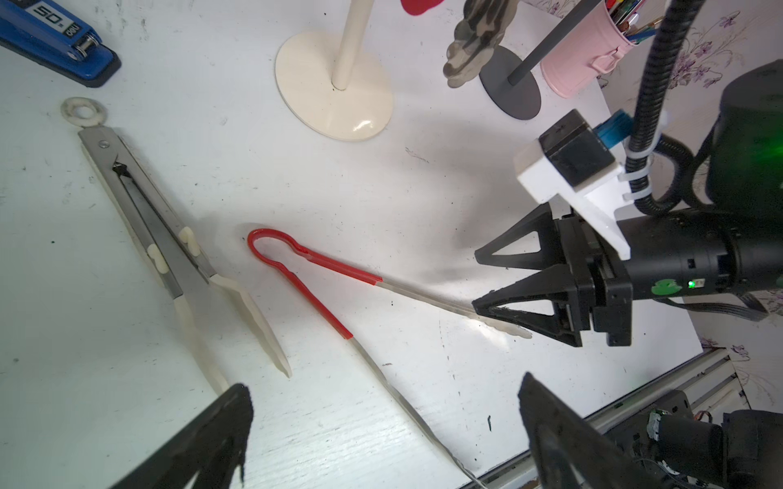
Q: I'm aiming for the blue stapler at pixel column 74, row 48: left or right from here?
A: left
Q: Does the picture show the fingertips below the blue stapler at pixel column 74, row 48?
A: yes
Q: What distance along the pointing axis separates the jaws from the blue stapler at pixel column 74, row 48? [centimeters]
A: around 18.1 centimeters
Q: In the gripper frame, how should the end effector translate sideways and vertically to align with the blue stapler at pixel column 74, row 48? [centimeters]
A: 23.3 centimeters to the left and 11.6 centimeters up
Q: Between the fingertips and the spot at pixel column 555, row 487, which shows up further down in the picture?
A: the spot at pixel column 555, row 487
